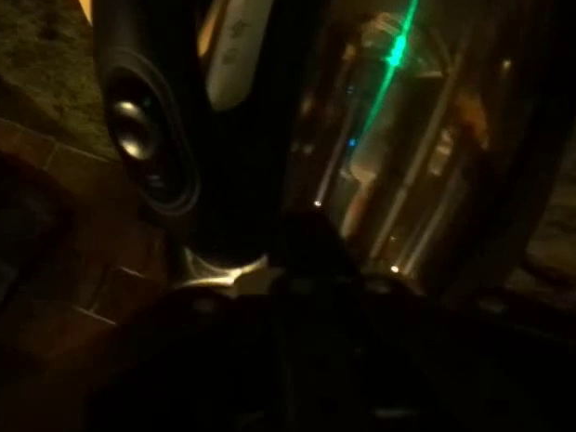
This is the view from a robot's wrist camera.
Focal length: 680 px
What's the camera depth reading for the shiny button at pixel (134, 128)? 6.7 inches
Point (84, 428) is less than 8.2 inches from camera, true? Write 1 for yes and 0 for no. 1
Point (54, 189) or point (539, 99), farther from camera? point (54, 189)
Looking at this photo, what's the depth of point (330, 61)? 9.5 inches
I want to know how far point (423, 155) is from the camera. 9.5 inches
Could you figure out which of point (70, 390) and point (84, 153) is farther away? point (84, 153)
Distance, the shiny button at pixel (134, 128) to point (423, 155)? 4.3 inches
